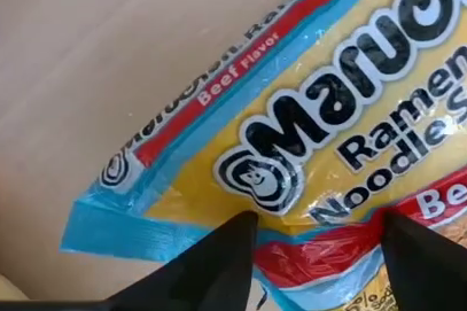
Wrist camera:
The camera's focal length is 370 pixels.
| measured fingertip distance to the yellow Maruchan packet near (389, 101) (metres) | 0.041 |
